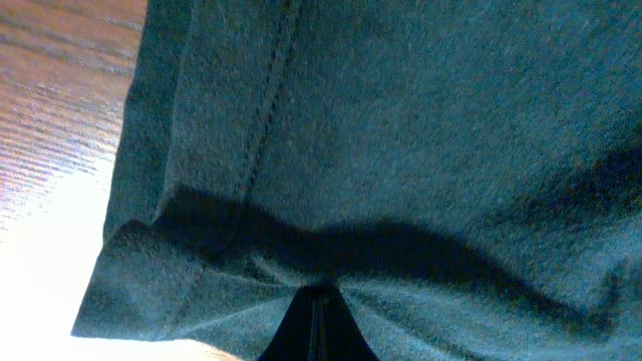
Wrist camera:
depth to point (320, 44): 77mm
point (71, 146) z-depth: 89mm
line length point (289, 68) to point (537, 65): 59mm
